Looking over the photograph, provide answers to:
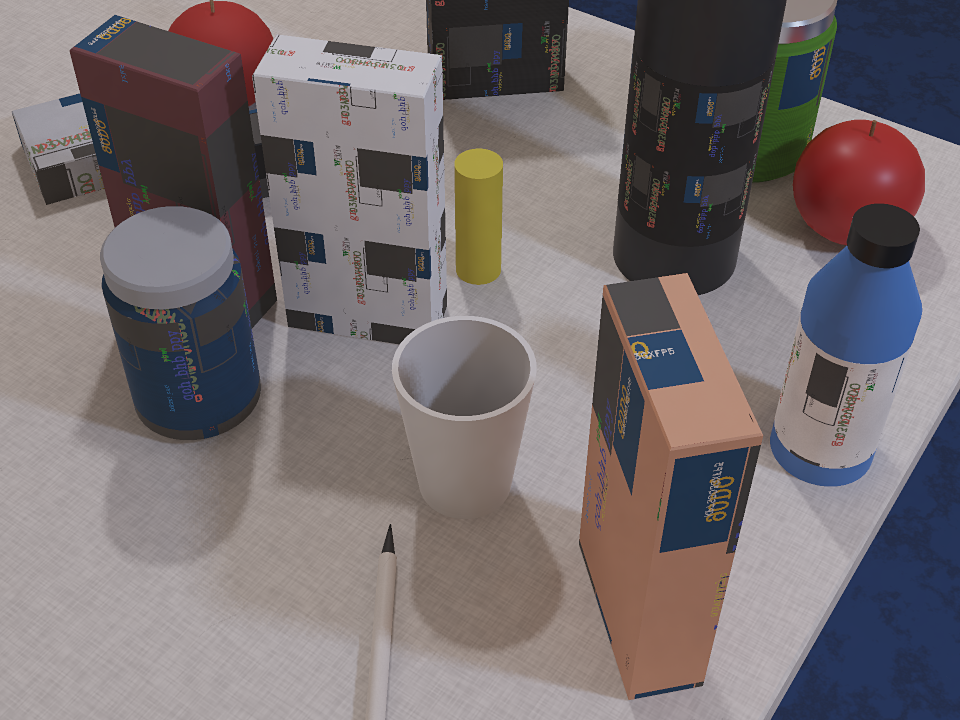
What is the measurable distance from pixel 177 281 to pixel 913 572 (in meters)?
1.34

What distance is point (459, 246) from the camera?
0.79 meters

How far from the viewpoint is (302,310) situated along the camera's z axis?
0.77 metres

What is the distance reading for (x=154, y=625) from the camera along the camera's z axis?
0.64m

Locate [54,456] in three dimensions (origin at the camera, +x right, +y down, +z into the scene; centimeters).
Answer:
(-22.7, 5.1, 71.2)

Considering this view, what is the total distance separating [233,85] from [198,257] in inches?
3.62

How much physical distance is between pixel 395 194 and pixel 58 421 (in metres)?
0.23

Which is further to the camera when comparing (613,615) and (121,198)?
(121,198)

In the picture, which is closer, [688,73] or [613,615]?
[613,615]

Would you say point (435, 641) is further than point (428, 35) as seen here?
No

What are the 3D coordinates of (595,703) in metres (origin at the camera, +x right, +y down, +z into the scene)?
(0.053, 0.157, 0.612)

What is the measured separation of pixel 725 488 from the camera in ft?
1.66

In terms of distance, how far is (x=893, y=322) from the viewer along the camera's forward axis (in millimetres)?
618

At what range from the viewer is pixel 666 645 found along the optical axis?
583 mm

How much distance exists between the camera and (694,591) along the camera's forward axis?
1.824 ft

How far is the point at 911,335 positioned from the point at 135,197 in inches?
16.16

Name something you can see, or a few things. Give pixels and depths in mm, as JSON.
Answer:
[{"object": "cylinder", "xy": [478, 215], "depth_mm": 765}]

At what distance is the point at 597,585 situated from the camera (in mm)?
642
